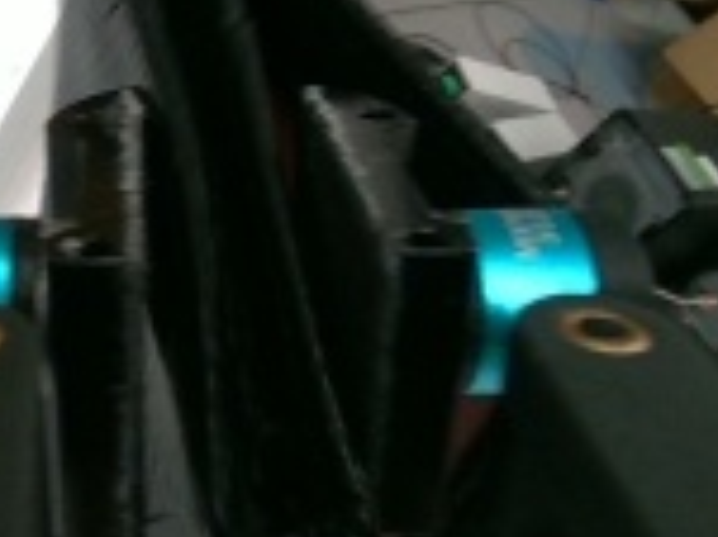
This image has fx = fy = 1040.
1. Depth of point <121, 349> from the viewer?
8.6 cm
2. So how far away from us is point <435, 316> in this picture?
8.9 cm
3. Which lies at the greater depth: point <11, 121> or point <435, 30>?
Point <435, 30>
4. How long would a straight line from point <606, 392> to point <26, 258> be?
4.7 cm
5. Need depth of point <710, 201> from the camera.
145.4 cm
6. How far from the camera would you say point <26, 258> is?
8.5 cm
